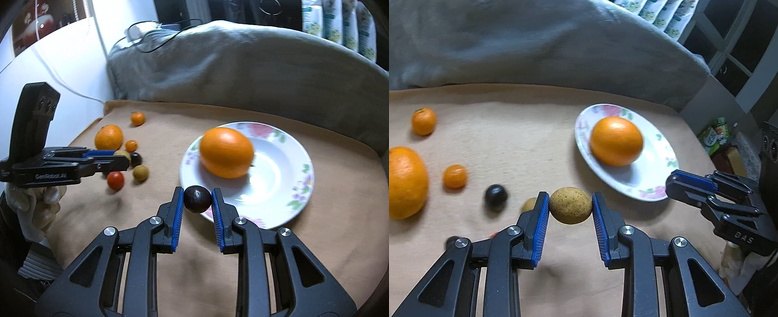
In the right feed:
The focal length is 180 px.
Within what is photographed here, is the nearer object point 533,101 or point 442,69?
point 442,69

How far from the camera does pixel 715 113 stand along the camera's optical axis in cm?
61.7

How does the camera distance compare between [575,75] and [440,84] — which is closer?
[440,84]

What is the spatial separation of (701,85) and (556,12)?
18.19 inches

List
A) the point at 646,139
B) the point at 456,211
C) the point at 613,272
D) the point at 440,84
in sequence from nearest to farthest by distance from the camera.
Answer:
the point at 456,211
the point at 613,272
the point at 440,84
the point at 646,139

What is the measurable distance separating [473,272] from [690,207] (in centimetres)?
31.9

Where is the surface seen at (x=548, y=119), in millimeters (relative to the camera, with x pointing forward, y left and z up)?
(257, 52, 59)

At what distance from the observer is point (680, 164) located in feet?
1.08

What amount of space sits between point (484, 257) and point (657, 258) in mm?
77

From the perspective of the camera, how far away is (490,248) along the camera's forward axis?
6.2cm

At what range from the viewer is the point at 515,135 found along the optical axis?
21.8 cm

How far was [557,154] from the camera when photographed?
0.746 feet

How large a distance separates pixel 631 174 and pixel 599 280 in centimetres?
15.3

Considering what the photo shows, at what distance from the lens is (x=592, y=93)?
324 mm

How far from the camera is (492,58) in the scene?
188mm

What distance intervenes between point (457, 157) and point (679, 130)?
1.597 ft

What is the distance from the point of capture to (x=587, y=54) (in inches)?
9.69

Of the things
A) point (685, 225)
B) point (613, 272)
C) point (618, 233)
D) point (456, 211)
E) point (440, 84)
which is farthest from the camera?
point (685, 225)

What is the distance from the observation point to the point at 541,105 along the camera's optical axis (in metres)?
0.27

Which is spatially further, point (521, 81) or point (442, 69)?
point (521, 81)

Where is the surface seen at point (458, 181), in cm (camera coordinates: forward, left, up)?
(14.5, 12.5, -2.4)

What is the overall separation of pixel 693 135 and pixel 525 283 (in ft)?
1.73

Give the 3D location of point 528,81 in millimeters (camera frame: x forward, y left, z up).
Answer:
(250, 85, 122)
